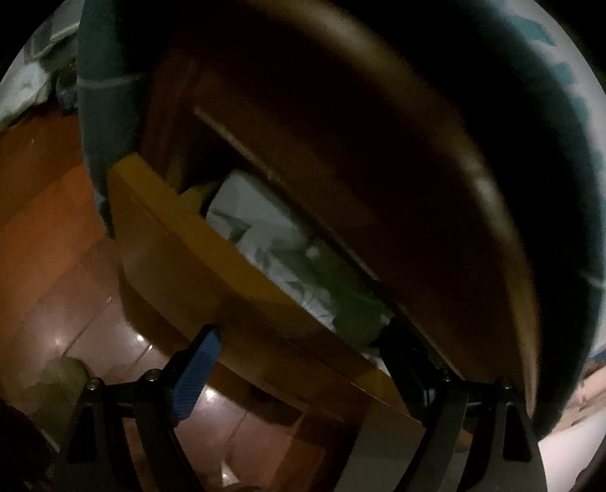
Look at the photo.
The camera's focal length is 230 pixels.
- distance camera to pixel [450, 408]: 5.0 centimetres
- pixel [139, 418]–pixel [176, 410] distance: 1.4 centimetres
- pixel [465, 406] depth value: 4.9 centimetres
- pixel [180, 405] camera distance: 6.1 centimetres
- pixel [455, 416] distance from lens: 4.6 centimetres
